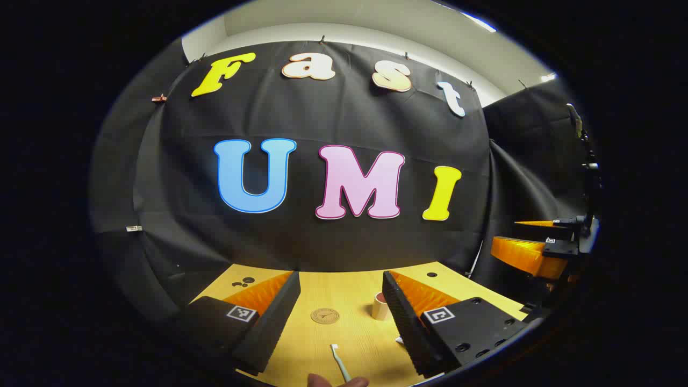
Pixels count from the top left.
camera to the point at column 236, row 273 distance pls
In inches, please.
Roughly 23.1 in.

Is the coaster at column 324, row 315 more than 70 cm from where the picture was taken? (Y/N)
N.

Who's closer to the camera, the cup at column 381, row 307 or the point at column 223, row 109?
The cup at column 381, row 307.

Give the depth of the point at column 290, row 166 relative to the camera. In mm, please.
Roughly 608 mm.

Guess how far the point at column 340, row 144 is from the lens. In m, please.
Roughly 0.634 m.

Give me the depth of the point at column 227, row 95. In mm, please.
Roughly 486 mm.

